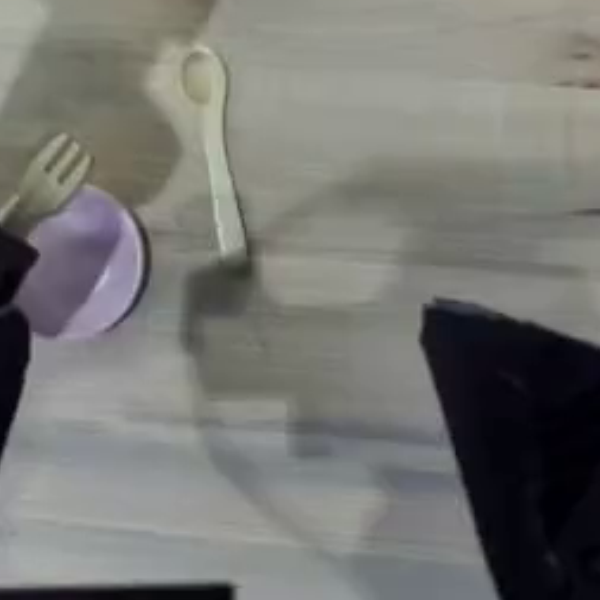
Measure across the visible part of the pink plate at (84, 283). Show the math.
Actual size: about 6.1 cm
Edges: (42, 224), (121, 319)
Apparent size = sqrt((121 - 42)^2 + (319 - 224)^2) = 124 px
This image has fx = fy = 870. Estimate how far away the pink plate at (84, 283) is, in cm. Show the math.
Distance = focal length * actual size / apparent size = 870 * 6.1 / 124 = 42.8 cm
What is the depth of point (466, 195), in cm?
42.3
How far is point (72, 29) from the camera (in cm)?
43.5
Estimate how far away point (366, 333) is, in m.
0.43
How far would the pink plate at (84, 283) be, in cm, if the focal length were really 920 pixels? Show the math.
Distance = focal length * actual size / apparent size = 920 * 6.1 / 124 = 45.3 cm
